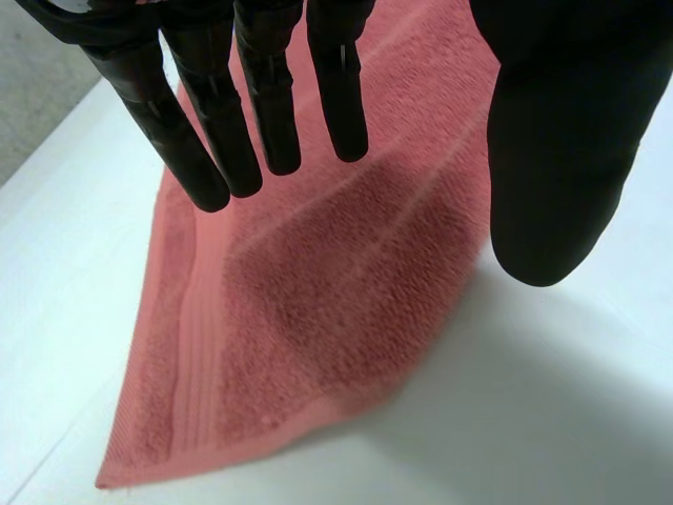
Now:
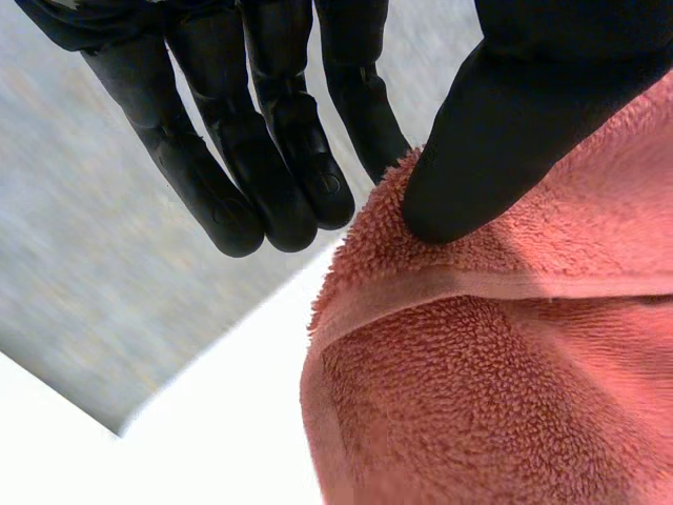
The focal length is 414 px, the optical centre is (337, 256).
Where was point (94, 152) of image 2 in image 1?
out of view
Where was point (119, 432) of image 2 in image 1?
out of view
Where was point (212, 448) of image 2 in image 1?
[17, 244]
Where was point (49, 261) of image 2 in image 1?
out of view
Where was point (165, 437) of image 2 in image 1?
out of view
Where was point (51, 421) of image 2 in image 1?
out of view
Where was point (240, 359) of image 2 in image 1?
[41, 170]
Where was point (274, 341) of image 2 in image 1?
[74, 143]
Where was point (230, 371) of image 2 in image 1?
[33, 183]
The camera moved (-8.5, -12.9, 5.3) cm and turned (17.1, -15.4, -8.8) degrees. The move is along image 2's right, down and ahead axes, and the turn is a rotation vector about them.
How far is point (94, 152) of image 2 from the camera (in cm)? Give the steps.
Same point in image 1: out of view, so can't triangulate
Depth ~ 55.2 cm
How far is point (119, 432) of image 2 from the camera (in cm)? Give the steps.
Same point in image 1: out of view, so can't triangulate
Depth ~ 63.2 cm
